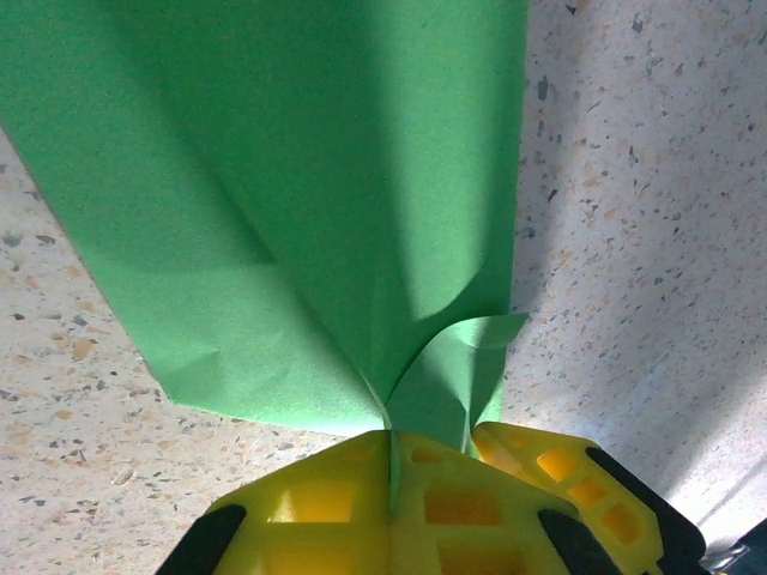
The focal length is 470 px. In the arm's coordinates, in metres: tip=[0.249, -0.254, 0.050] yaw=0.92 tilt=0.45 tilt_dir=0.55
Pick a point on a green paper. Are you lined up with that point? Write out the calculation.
Green paper: at (300, 180)
Going straight down, the gripper lands at: (331, 340)
Gap right in the picture ≈ -0.003 m
Gap up in the picture ≈ 0.044 m
Picture right, in the arm's axes = (cos(yaw), sin(yaw)) = (cos(0.92), sin(0.92)) = (0.606, 0.796)
Picture up, in the arm's axes = (-sin(yaw), cos(yaw)) = (-0.796, 0.606)
Move = gap right × picture right + gap up × picture up = -0.003 × (0.606, 0.796) + 0.044 × (-0.796, 0.606) = (-0.037, 0.024) m
New position = tip + move = (0.249, -0.254) + (-0.037, 0.024) = (0.212, -0.230) m
Distance to move = √((-0.037)² + 0.024²) = 0.044 m
Lined up (within 0.02 m)? 0.044 ≥ 0.02, so no
